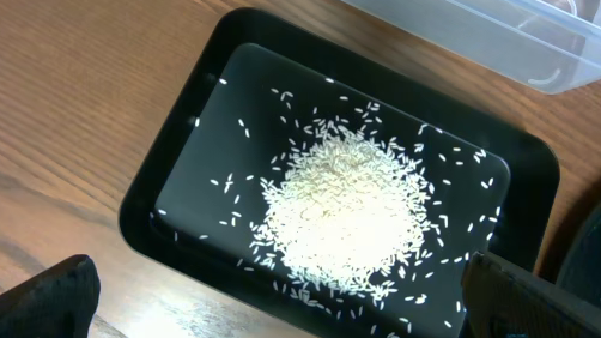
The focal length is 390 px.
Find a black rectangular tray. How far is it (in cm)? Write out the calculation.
Position in the image: (263, 55)
Opposite edges: (169, 117), (462, 252)
Size in pixels = √((462 − 169)² + (252 − 117)²) = 323 px
Actual size ≈ 24.5 cm
Distance from the camera = focal length × actual size / size in pixels = 390 × 24.5 / 323 = 29.6 cm
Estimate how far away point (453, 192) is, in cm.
30.8
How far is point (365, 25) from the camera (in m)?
0.33
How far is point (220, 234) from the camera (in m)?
0.29
